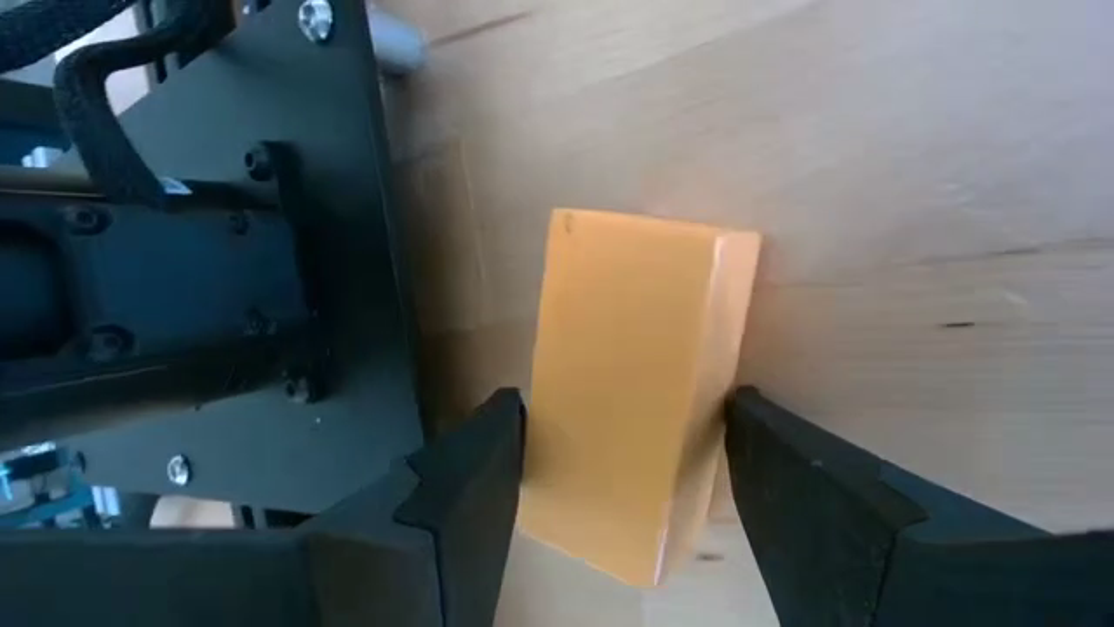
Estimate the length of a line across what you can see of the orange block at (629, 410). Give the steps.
Real size ~ 6.5 cm
Edge pixels: (607, 571), (657, 217)
Size in the image = sqrt((657 - 607)**2 + (571 - 217)**2) = 358 px
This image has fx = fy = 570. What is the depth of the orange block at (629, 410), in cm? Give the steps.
Distance from the camera = focal length * real size / size in the image = 570 * 6.5 / 358 = 10.3 cm
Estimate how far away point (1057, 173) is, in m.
0.088
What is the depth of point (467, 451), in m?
0.077
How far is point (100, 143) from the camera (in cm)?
10.7
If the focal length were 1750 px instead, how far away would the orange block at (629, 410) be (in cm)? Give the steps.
Distance from the camera = focal length * real size / size in the image = 1750 * 6.5 / 358 = 31.8 cm
